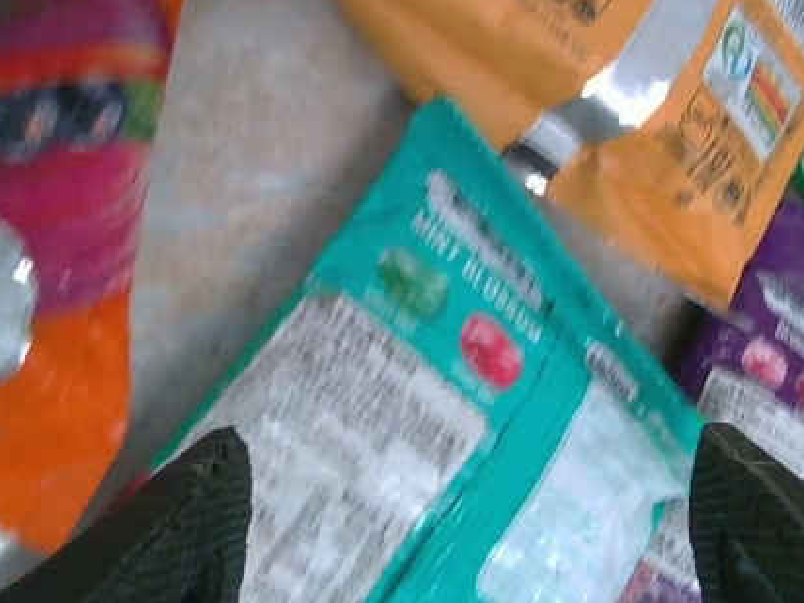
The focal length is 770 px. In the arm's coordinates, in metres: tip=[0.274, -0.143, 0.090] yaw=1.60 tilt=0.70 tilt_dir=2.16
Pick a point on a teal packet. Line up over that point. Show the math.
Teal packet: at (356, 404)
Spot straight below the gripper: (269, 334)
Offset right in the picture ≈ 0.015 m
Offset up in the picture ≈ -0.016 m
Picture right, in the arm's axes = (cos(yaw), sin(yaw)) = (cos(1.60), sin(1.60)) = (-0.029, 1.000)
Picture up, in the arm's axes = (-sin(yaw), cos(yaw)) = (-1.000, -0.029)
Move = offset right * picture right + offset up * picture up = 0.015 * (-0.029, 1.000) + (-0.016) * (-1.000, -0.029) = (0.016, 0.015) m
Goal = tip + move = (0.274, -0.143) + (0.016, 0.015) = (0.290, -0.128) m
Length of the move = sqrt(0.016^2 + 0.015^2) = 0.022 m
Lined up already (within 0.02 m)? 0.022 >= 0.02, so no
